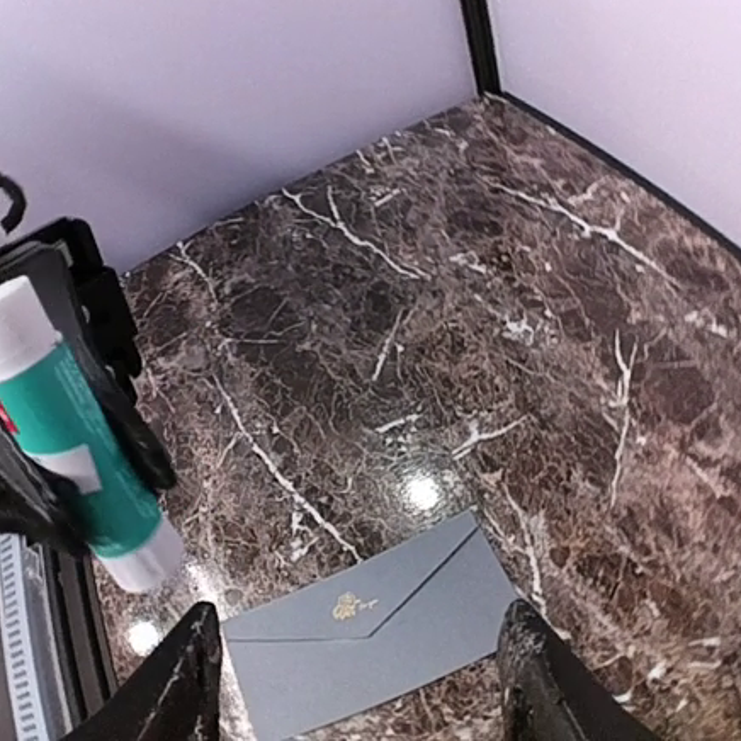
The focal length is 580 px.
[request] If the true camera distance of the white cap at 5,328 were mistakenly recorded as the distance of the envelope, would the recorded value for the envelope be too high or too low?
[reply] too low
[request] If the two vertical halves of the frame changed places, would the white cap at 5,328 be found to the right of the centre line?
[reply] yes
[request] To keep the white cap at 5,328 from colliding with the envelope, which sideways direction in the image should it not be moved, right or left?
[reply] right
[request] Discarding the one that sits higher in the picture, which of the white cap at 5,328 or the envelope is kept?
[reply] the envelope
